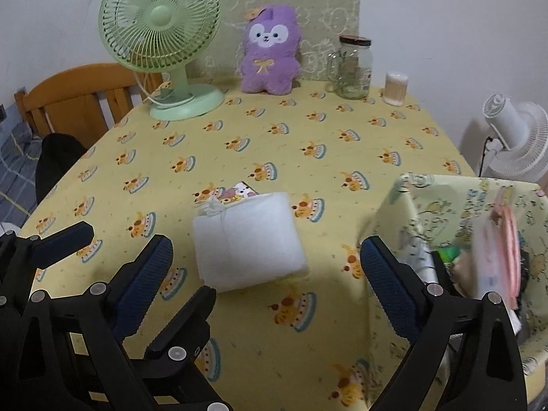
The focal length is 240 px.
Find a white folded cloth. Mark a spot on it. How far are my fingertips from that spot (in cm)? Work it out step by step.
Where the fingertips would meet: pixel (268, 237), depth ≈ 12.9 cm
White folded cloth: pixel (248, 246), depth ≈ 18.2 cm
Forward = object depth - fingertip depth = 18.2 - 12.9 = 5.3 cm
Right of the fingertips ≈ -1.5 cm
Down from the fingertips ≈ 2.2 cm
Straight-line distance = √(forward² + right² + down²) = √(5.3² + (-1.5)² + 2.2²) = 5.9 cm
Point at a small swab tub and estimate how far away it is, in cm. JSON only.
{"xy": [396, 89], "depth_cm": 46.8}
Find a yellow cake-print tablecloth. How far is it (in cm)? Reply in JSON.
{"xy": [307, 136], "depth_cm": 38.2}
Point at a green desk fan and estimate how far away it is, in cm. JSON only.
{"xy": [162, 18], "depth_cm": 29.7}
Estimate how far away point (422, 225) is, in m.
0.17
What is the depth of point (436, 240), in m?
0.17
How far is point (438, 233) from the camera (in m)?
0.17
